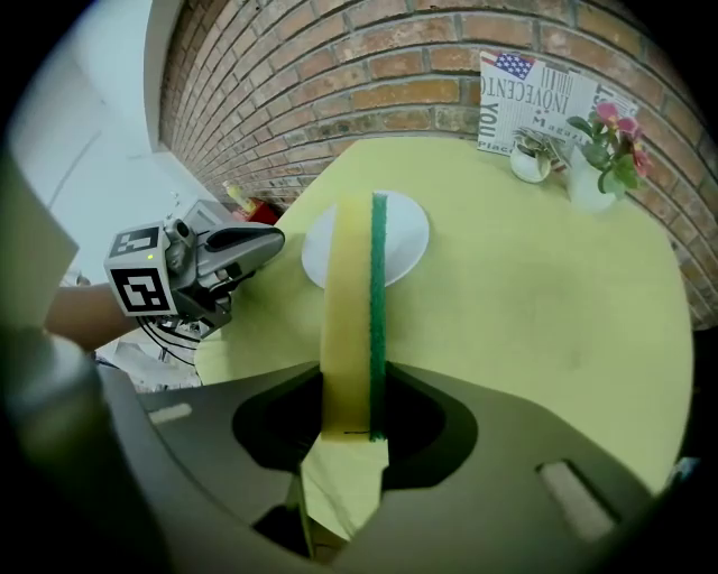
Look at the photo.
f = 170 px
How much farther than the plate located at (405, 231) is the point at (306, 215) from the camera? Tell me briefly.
The point at (306, 215) is 8.3 cm farther back.
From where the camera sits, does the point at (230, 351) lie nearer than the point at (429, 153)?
yes
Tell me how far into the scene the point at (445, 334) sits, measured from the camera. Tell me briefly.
About 13.2 cm from the camera.
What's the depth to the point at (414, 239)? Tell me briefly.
Maybe 17.1 cm.
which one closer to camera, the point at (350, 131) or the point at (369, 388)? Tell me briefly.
The point at (369, 388).
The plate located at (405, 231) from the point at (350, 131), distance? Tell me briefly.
38.3 cm
